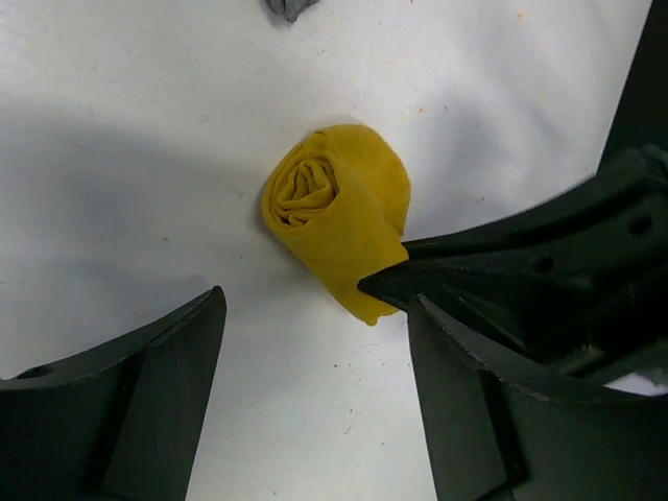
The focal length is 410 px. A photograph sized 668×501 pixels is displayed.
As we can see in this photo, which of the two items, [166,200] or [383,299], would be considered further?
[383,299]

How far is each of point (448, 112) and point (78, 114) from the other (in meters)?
0.194

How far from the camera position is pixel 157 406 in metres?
0.093

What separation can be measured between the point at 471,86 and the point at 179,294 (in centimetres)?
21.0

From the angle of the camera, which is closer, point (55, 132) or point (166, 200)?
point (55, 132)

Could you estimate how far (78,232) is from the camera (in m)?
0.138

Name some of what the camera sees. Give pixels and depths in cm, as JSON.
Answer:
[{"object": "mustard-yellow sock", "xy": [339, 209], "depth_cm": 16.3}]

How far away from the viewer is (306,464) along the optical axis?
250 mm

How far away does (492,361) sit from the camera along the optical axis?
8.4 cm

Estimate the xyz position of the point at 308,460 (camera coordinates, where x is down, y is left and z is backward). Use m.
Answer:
(0.128, 0.015, -0.250)

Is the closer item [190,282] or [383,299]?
[190,282]

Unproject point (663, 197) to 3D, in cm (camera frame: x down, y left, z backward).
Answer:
(-1.8, -10.7, -13.1)

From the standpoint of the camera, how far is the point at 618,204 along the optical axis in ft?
0.485

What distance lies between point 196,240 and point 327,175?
2.36 inches

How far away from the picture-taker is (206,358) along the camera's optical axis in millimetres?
127

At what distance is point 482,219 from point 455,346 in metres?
0.230

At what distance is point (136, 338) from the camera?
0.315 ft

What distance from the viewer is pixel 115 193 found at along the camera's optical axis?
0.142 metres
